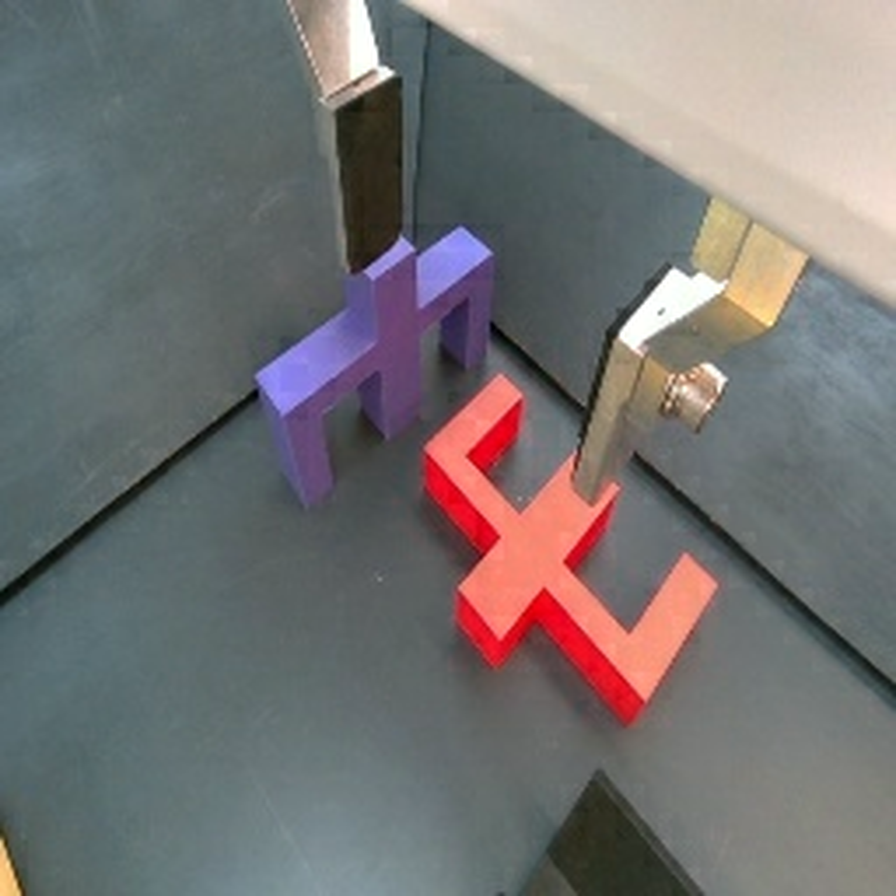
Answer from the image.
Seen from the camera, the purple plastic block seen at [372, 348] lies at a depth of 12.2 inches.
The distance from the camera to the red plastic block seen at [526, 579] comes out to 11.2 inches.
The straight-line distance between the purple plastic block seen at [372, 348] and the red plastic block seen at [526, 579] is 5.0 inches.
